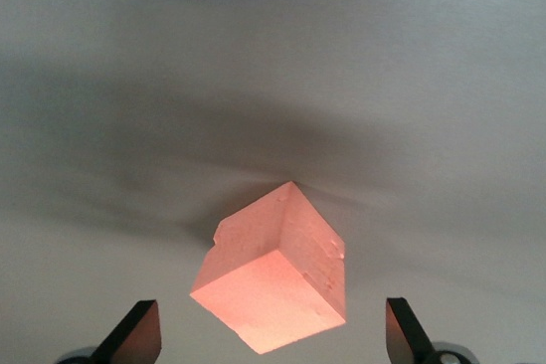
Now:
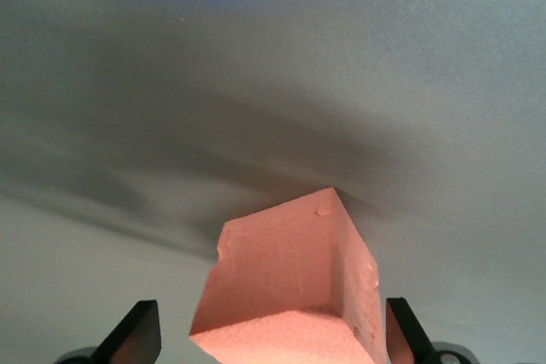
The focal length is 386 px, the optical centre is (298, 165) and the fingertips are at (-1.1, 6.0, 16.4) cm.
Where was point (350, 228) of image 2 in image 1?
[310, 210]
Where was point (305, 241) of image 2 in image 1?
[269, 217]
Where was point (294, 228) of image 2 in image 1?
[263, 212]
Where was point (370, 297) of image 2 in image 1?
[331, 263]
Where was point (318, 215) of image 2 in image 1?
[279, 200]
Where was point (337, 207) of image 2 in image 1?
[295, 194]
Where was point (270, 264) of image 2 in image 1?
[244, 236]
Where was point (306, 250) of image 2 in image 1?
[269, 223]
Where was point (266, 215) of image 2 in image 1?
[247, 209]
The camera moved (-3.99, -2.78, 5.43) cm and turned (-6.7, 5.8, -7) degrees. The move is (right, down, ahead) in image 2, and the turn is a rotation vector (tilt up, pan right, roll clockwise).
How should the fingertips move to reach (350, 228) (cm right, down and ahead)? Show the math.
Match in image 1: (310, 210)
Lens distortion: small
With the camera's turn undone = (310, 210) rotated by (6.7, -5.8, 7) degrees = (268, 164)
Shift in x = 268 - 350 = -82 px
Pixels from centre = 268 - 298 = -30 px
Depth = (focal length · move right - pixels from centre · move ahead) / shift = (386 · (-3.99) - (-30) · 5.43) / (-82) = (-1540.14 - (-162.9)) / (-82) = -1377.24 / (-82) = 16.8 cm
Right of the camera = (x - centre x) · depth / focal length = (350 - 298) · 16.8 / 386 = 2.3 cm
Down from the camera = (y - centre y) · depth / focal length = (228 - 165) · 16.8 / 386 = 2.7 cm
From the fingertips = (right, down, depth) - fingertips = (2.3, 2.7, 16.8) - (-1.1, 6.0, 16.4) = (3.4, -3.3, 0.4) cm
Between the fingers? no
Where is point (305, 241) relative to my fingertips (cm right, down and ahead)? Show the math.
Match in image 1: (269, 217)
Lens distortion: small
With the camera's turn undone = (269, 217) rotated by (6.7, -5.8, 7) degrees = (226, 166)
Shift in x = 226 - 305 = -79 px
Pixels from centre = 226 - 298 = -72 px
Depth = (focal length · move right - pixels from centre · move ahead) / shift = (386 · (-3.99) - (-72) · 5.43) / (-79) = (-1540.14 - (-390.96)) / (-79) = -1149.18 / (-79) = 14.5 cm
Right of the camera = (x - centre x) · depth / focal length = (305 - 298) · 14.5 / 386 = 0.3 cm
Down from the camera = (y - centre y) · depth / focal length = (241 - 165) · 14.5 / 386 = 2.9 cm
From the fingertips = (right, down, depth) - fingertips = (0.3, 2.9, 14.5) - (-1.1, 6.0, 16.4) = (1.4, -3.1, -1.9) cm
Between the fingers? no
